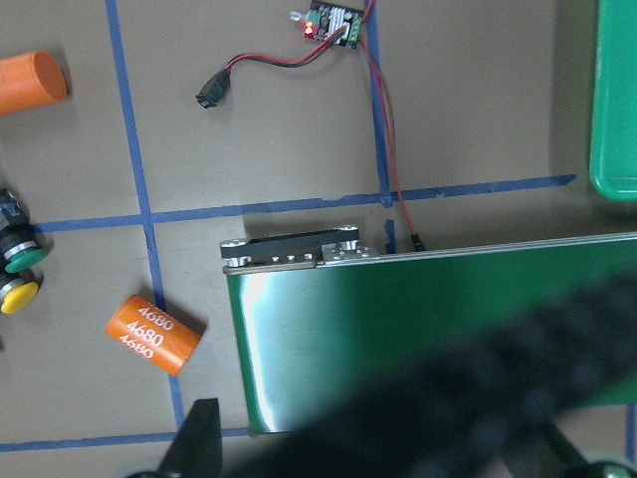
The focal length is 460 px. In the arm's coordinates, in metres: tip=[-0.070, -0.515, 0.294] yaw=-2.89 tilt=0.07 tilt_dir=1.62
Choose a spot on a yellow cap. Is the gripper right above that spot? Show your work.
Yellow cap: at (17, 294)
Where the gripper would land: (339, 260)
Gap right in the picture ≈ -0.313 m
Gap up in the picture ≈ -0.042 m
Picture right, in the arm's axes = (cos(yaw), sin(yaw)) = (cos(-2.89), sin(-2.89)) = (-0.969, -0.249)
Picture up, in the arm's axes = (-sin(yaw), cos(yaw)) = (0.249, -0.969)
Move = gap right * picture right + gap up * picture up = -0.313 * (-0.969, -0.249) + (-0.042) * (0.249, -0.969) = (0.293, 0.119) m
Goal = tip + move = (-0.070, -0.515) + (0.293, 0.119) = (0.223, -0.396) m
Distance to move = sqrt(0.293^2 + 0.119^2) = 0.316 m
Lined up (within 0.02 m)? 0.316 >= 0.02, so no
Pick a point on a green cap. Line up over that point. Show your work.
Green cap: at (22, 261)
Where the gripper would land: (339, 260)
Gap right in the picture ≈ -0.305 m
Gap up in the picture ≈ -0.010 m
Picture right, in the arm's axes = (cos(yaw), sin(yaw)) = (cos(-2.89), sin(-2.89)) = (-0.969, -0.249)
Picture up, in the arm's axes = (-sin(yaw), cos(yaw)) = (0.249, -0.969)
Move = gap right * picture right + gap up * picture up = -0.305 * (-0.969, -0.249) + (-0.010) * (0.249, -0.969) = (0.293, 0.086) m
Goal = tip + move = (-0.070, -0.515) + (0.293, 0.086) = (0.223, -0.429) m
Distance to move = sqrt(0.293^2 + 0.086^2) = 0.305 m
Lined up before the move (within 0.02 m)? 0.305 >= 0.02, so no
